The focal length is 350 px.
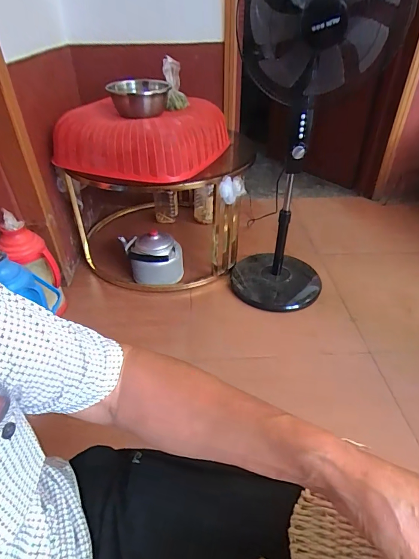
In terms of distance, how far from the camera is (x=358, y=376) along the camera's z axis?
1.085 meters

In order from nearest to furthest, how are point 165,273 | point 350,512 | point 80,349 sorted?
point 350,512 < point 80,349 < point 165,273

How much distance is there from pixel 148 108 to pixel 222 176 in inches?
12.60

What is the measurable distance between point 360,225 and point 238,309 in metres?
0.900

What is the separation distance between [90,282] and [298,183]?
53.87 inches

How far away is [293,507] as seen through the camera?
0.373 m

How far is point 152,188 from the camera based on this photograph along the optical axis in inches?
42.53

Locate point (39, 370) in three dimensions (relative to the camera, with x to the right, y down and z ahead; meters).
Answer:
(-0.146, 0.078, 0.298)

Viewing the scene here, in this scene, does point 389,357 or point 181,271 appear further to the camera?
point 181,271

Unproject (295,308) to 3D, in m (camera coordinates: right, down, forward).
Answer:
(0.322, 0.108, 1.296)

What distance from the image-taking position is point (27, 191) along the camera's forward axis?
3.653ft

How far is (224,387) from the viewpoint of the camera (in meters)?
0.344

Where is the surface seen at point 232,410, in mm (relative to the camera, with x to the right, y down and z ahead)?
(21, 121, 323)

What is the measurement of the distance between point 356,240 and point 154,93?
1.136m

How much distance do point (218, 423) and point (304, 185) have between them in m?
2.052

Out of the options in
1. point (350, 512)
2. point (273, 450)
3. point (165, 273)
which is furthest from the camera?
point (165, 273)

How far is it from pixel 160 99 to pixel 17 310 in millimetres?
1006

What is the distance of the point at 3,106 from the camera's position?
948 mm

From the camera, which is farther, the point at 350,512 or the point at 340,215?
the point at 340,215

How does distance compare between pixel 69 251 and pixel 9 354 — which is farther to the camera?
pixel 69 251

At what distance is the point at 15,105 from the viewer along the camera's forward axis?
37.66 inches

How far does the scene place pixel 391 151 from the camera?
2.247 metres

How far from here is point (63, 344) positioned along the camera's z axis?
1.041ft
